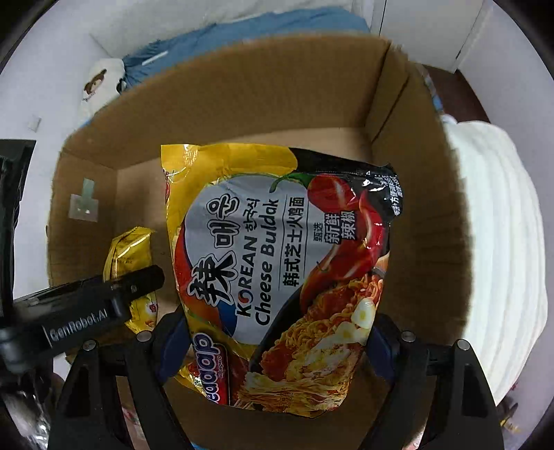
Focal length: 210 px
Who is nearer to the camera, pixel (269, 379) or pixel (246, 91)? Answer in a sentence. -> Between pixel (269, 379) and pixel (246, 91), the one closer to the camera is pixel (269, 379).
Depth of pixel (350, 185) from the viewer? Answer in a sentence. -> Relative to the camera, pixel (350, 185) sits at a depth of 7.7 centimeters.
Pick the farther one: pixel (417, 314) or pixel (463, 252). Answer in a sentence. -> Of the two, pixel (417, 314) and pixel (463, 252), the farther is pixel (417, 314).
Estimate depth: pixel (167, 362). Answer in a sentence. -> Measured from the camera, pixel (167, 362) is 6.2 centimeters away.
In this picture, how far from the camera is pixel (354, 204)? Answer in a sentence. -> Pixel (354, 204) appears at a camera distance of 7.6 centimeters.
